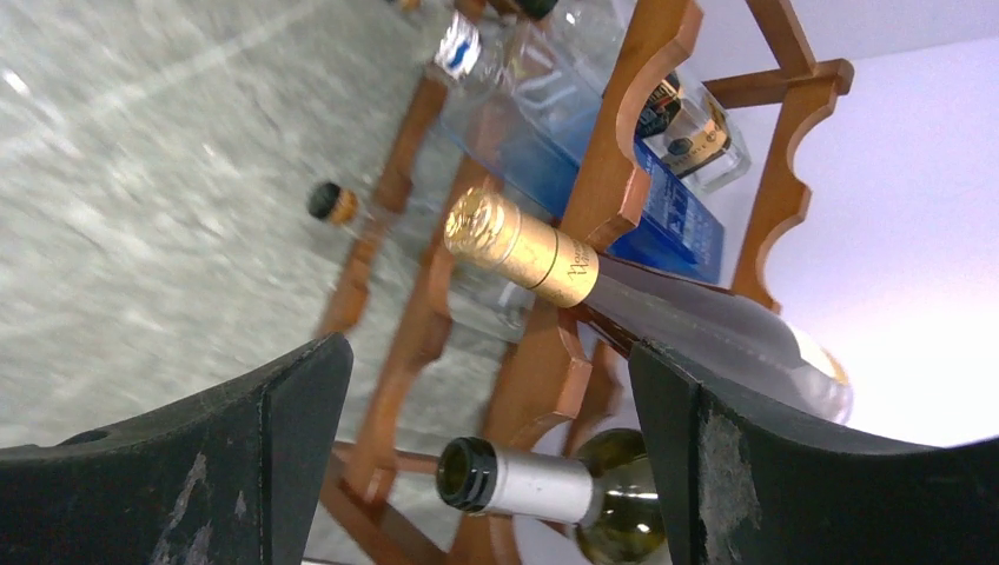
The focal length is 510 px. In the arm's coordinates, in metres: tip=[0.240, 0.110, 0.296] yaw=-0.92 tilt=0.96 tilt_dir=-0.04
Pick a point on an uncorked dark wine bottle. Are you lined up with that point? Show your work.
Uncorked dark wine bottle: at (640, 305)
Where the gripper would land if it went straight down: (223, 248)
Error right in the image ~ 0.112 m
Error up in the image ~ -0.011 m
Image right, in the arm's axes = (cos(yaw), sin(yaw)) = (cos(-0.92), sin(-0.92)) = (0.606, -0.796)
Image up, in the arm's axes = (-sin(yaw), cos(yaw)) = (0.796, 0.606)
Move = error right * image right + error up * image up = 0.112 * (0.606, -0.796) + (-0.011) * (0.796, 0.606) = (0.059, -0.096) m
Goal = tip + move = (0.240, 0.110) + (0.059, -0.096) = (0.299, 0.014) m
Length of the move = sqrt(0.059**2 + (-0.096)**2) = 0.113 m
Lined up (within 0.02 m)? 0.113 >= 0.02, so no
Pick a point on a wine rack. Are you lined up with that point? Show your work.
Wine rack: at (535, 403)
Where the gripper would land if it went straight down: (223, 248)
Error right in the image ~ 0.066 m
Error up in the image ~ -0.054 m
Image right, in the arm's axes = (cos(yaw), sin(yaw)) = (cos(-0.92), sin(-0.92)) = (0.606, -0.796)
Image up, in the arm's axes = (-sin(yaw), cos(yaw)) = (0.796, 0.606)
Move = error right * image right + error up * image up = 0.066 * (0.606, -0.796) + (-0.054) * (0.796, 0.606) = (-0.003, -0.085) m
Goal = tip + move = (0.240, 0.110) + (-0.003, -0.085) = (0.237, 0.025) m
Length of the move = sqrt((-0.003)**2 + (-0.085)**2) = 0.085 m
Lined up (within 0.02 m)? 0.085 >= 0.02, so no
